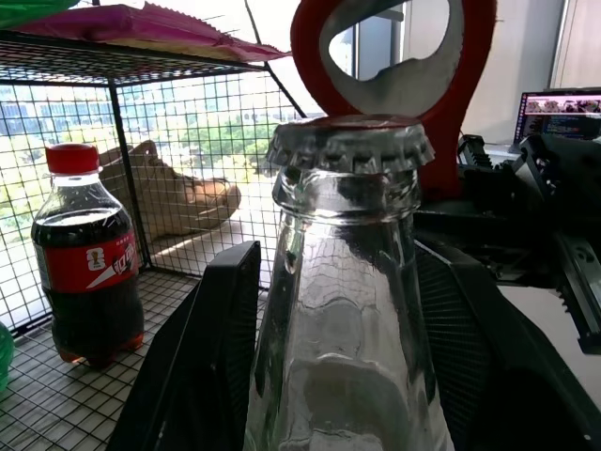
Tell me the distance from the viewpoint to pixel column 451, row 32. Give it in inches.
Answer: 3.2 in
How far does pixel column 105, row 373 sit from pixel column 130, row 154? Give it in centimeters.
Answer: 23.4 cm
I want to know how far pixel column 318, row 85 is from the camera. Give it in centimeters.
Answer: 9.0 cm
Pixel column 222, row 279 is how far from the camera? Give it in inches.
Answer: 3.1 in
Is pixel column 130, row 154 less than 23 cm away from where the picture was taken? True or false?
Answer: False
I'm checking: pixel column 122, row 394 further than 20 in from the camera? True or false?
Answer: False
